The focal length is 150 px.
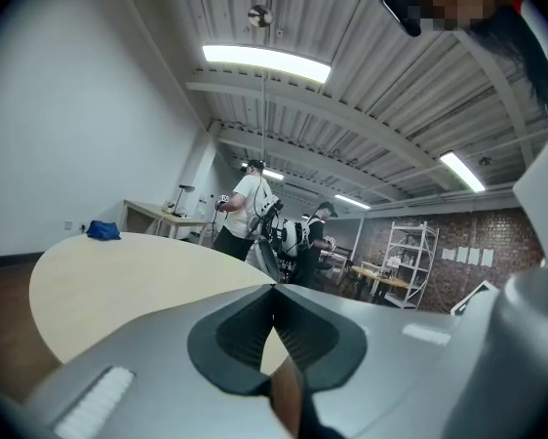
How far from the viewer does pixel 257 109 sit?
223.5 centimetres

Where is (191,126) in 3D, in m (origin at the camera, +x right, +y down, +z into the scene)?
(-1.562, -1.756, 2.287)

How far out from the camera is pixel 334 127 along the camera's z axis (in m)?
2.129

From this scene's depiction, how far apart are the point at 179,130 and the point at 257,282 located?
107.68 inches

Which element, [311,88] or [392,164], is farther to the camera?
[392,164]

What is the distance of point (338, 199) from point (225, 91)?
4.268 m

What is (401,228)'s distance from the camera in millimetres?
2806

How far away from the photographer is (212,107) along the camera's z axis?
2404mm

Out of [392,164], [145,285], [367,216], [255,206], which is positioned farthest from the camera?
[367,216]

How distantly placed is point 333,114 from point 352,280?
10.714 feet

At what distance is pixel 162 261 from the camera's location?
0.560 m

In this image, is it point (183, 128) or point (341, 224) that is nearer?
point (183, 128)

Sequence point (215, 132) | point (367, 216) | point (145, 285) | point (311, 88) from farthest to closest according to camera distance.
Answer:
1. point (367, 216)
2. point (215, 132)
3. point (311, 88)
4. point (145, 285)

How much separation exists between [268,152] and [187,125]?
1740 mm

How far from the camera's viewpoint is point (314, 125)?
225.9 centimetres

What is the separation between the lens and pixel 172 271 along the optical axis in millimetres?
524

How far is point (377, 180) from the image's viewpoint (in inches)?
124.20

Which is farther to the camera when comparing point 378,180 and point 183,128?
point 378,180

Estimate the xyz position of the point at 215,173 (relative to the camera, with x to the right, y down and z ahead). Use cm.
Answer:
(-170.4, -133.5, 397.2)

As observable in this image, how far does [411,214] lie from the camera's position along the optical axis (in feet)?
10.117

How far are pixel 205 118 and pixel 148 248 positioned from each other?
9.685ft

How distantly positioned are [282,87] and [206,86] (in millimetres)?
1076

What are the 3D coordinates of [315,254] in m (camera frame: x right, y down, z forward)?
(0.488, 0.411, 1.676)
